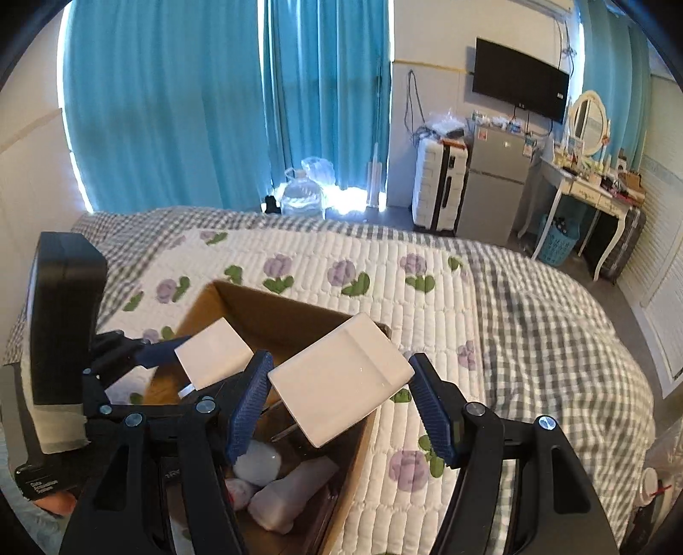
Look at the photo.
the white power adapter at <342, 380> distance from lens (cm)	10
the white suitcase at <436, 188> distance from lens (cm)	157
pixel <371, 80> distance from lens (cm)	139
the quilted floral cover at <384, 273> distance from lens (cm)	41
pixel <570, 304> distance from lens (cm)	35
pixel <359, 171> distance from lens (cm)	186
